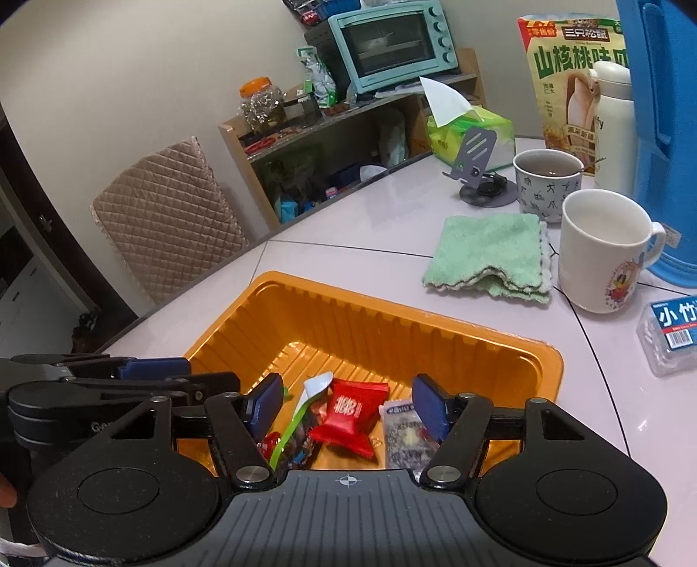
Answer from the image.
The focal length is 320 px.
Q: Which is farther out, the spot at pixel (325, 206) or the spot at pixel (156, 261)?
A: The spot at pixel (156, 261)
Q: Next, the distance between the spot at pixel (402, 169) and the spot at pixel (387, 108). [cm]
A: Approx. 64.4cm
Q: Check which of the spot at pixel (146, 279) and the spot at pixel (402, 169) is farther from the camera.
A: The spot at pixel (146, 279)
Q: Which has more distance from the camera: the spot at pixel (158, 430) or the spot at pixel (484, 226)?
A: The spot at pixel (484, 226)
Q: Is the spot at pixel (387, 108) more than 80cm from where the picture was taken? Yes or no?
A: Yes
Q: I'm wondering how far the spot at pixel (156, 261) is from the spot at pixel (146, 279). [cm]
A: Approx. 7.5cm
